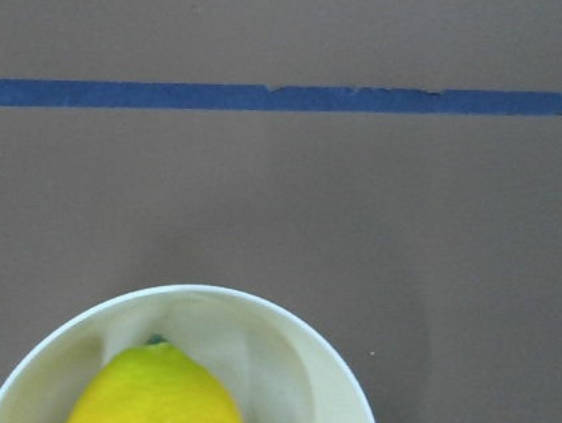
Weighing the spot at pixel (79, 220) against the spot at pixel (522, 167) for camera distance, the nearer is the spot at pixel (79, 220).
Weighing the spot at pixel (368, 104) against the bowl seen at (357, 402) for camera distance, the nearer is the bowl seen at (357, 402).
Measured from the camera, the spot at pixel (315, 328) is 24 cm away.
The camera is separated from the spot at pixel (165, 326) by 21 cm.
Going straight from the bowl seen at (357, 402) to the spot at pixel (315, 328) covers 5 cm.
distance from the spot at pixel (79, 220) to the spot at pixel (522, 167) is roughly 17 cm
From where the picture was taken, the spot at pixel (340, 302) is about 24 cm away.
